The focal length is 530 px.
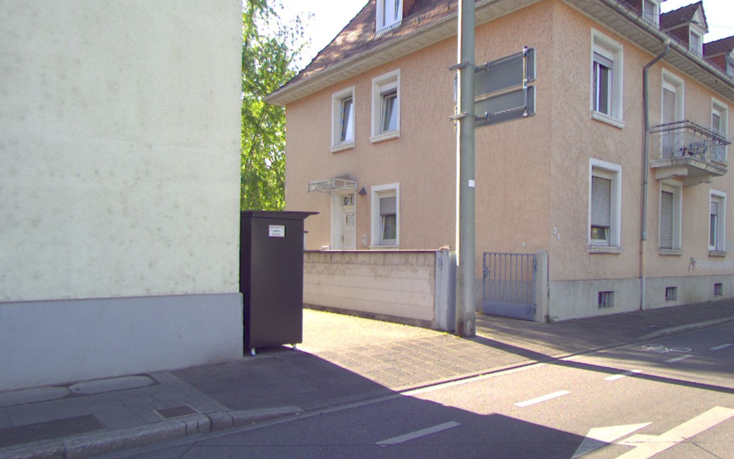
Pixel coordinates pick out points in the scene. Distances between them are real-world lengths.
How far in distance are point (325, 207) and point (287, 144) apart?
11.9 ft

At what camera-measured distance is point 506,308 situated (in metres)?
12.5

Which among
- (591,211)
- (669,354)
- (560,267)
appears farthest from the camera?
(591,211)

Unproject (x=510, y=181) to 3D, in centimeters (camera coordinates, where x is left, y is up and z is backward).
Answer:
(-348, 112, -1301)

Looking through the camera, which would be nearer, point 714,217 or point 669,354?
point 669,354

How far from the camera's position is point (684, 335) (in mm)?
10752

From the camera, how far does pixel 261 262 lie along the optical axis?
294 inches

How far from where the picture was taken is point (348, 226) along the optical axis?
18.6m

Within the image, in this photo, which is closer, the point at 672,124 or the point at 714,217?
the point at 672,124

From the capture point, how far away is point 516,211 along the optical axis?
12.8 metres

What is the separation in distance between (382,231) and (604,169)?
665 centimetres

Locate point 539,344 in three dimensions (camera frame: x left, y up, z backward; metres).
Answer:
(-2.94, -1.89, -9.01)

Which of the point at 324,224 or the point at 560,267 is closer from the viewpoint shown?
the point at 560,267

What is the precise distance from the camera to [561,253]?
12.3 meters

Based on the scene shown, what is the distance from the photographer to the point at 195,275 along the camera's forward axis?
685cm

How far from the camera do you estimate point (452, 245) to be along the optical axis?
9.93 m

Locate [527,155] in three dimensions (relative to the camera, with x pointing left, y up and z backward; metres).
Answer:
(-3.78, 1.67, -12.67)

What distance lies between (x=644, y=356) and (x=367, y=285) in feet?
18.2

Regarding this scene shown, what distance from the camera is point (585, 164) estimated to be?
42.8ft

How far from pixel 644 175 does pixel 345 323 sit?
33.0 feet

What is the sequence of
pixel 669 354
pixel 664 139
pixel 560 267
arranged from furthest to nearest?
1. pixel 664 139
2. pixel 560 267
3. pixel 669 354

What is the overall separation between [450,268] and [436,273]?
331 millimetres

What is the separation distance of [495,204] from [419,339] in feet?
18.4
